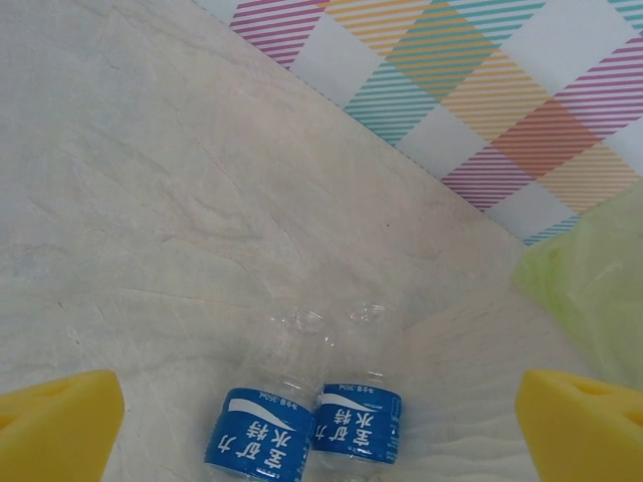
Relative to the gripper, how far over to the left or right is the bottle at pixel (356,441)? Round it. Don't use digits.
right three centimetres
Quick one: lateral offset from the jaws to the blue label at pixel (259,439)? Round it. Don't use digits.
left three centimetres
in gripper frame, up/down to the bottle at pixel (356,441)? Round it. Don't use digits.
down seventeen centimetres
